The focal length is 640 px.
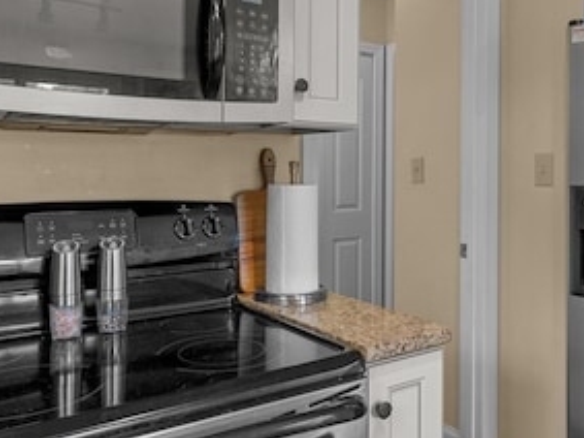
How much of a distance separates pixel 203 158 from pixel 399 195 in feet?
5.37

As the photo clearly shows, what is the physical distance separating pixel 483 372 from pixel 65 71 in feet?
6.65

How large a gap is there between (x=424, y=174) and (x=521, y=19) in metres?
0.90

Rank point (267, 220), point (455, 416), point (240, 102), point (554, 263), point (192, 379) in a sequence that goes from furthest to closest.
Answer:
point (455, 416)
point (554, 263)
point (267, 220)
point (240, 102)
point (192, 379)

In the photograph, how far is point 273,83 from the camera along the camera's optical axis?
150 cm

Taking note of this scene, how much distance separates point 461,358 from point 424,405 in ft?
4.27

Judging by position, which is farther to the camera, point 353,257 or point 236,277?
point 353,257

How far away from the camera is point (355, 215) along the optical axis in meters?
4.14

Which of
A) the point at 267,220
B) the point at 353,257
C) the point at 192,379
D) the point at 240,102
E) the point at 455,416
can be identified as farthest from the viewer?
the point at 353,257

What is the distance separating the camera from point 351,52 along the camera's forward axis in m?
1.70

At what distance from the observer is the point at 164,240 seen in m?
1.71

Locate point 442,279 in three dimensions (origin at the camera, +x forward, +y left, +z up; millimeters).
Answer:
(2937, -704, -279)

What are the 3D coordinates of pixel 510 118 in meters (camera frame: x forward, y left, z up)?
(2.51, -0.89, 0.41)

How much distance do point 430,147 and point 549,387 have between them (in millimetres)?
1215

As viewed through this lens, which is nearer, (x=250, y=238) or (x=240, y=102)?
(x=240, y=102)

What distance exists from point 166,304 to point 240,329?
230 mm

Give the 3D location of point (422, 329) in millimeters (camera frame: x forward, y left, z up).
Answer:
(1484, -305, -254)

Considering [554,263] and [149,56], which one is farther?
[554,263]

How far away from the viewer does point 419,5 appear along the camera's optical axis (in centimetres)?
304

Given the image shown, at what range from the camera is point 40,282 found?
156cm

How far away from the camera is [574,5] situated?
87.2 inches

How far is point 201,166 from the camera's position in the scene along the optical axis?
1.87 m

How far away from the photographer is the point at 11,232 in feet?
5.07
